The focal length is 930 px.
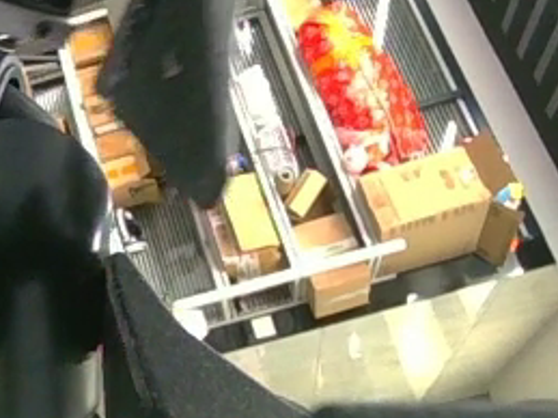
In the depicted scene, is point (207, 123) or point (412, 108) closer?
point (207, 123)

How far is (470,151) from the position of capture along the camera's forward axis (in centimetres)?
442.2

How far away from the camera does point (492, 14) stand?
4.753 m

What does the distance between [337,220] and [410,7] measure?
126.0 cm

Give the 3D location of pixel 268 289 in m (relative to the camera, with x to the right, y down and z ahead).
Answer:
(-0.066, 0.344, 4.132)

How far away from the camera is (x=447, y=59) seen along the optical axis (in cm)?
471.8

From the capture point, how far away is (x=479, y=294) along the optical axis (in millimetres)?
4583

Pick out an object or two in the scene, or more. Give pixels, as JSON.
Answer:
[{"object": "black rounded charging case", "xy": [24, 291]}]

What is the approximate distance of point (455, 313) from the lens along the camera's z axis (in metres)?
4.614

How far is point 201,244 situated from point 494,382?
1884 millimetres

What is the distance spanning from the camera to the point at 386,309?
14.661 feet

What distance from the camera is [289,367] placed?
4.490 m

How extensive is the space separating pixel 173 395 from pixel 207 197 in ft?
0.461

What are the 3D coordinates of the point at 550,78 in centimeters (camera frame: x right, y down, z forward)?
(117.5, -59.6, 452.8)

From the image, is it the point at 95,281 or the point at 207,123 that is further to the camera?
the point at 207,123

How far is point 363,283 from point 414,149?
0.640 metres

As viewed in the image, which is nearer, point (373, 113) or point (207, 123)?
point (207, 123)

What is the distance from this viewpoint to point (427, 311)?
4.545 metres
